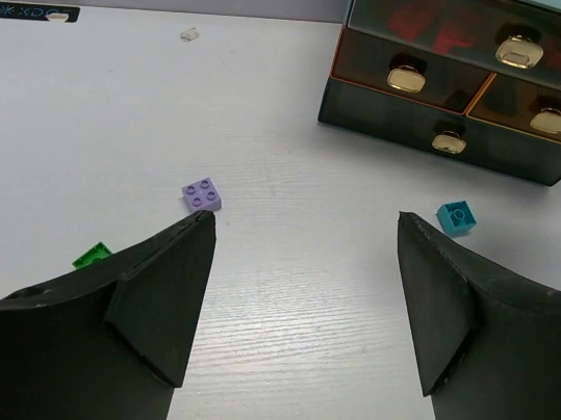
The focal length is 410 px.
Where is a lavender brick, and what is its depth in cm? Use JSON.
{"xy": [203, 195], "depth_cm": 43.5}
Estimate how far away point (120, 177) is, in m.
0.450
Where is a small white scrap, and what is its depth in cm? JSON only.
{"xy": [187, 32], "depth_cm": 59.2}
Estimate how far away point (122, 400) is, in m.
0.083
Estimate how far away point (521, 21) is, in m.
0.370
